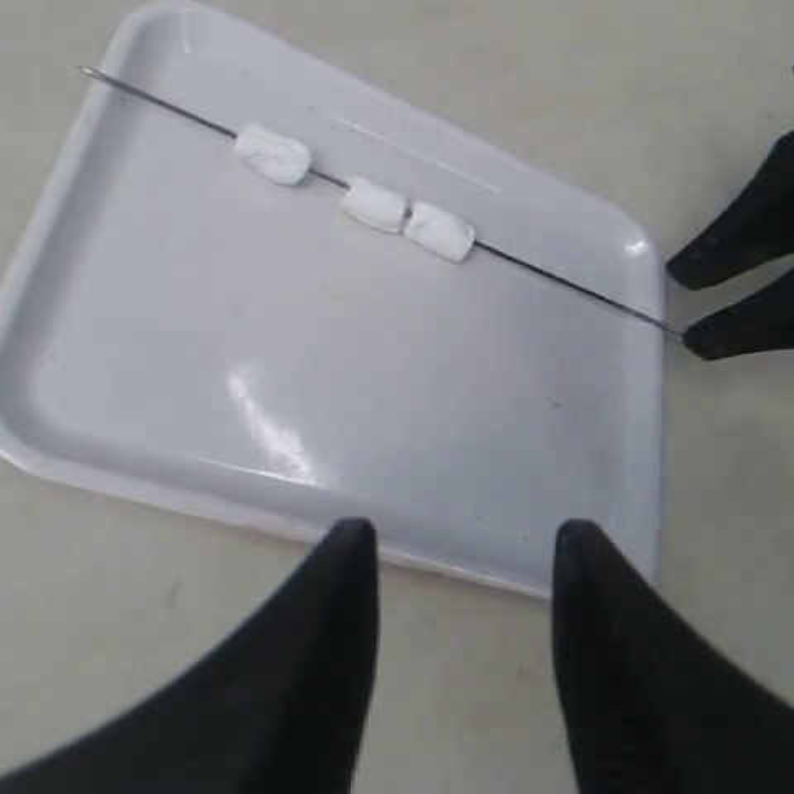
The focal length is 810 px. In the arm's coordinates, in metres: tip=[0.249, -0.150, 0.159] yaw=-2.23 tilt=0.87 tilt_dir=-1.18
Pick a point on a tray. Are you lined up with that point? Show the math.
Tray: at (204, 346)
Where the gripper would land if it went straight down: (190, 625)
Gap right in the picture ≈ -0.008 m
Gap up in the picture ≈ 0.091 m
Picture right, in the arm's axes = (cos(yaw), sin(yaw)) = (cos(-2.23), sin(-2.23)) = (-0.612, -0.790)
Picture up, in the arm's axes = (-sin(yaw), cos(yaw)) = (0.790, -0.612)
Move = gap right × picture right + gap up × picture up = -0.008 × (-0.612, -0.790) + 0.091 × (0.790, -0.612) = (0.077, -0.049) m
New position = tip + move = (0.249, -0.150) + (0.077, -0.049) = (0.326, -0.199) m
Distance to move = √(0.077² + (-0.049)²) = 0.091 m
Lined up (within 0.02 m)? 0.091 ≥ 0.02, so no
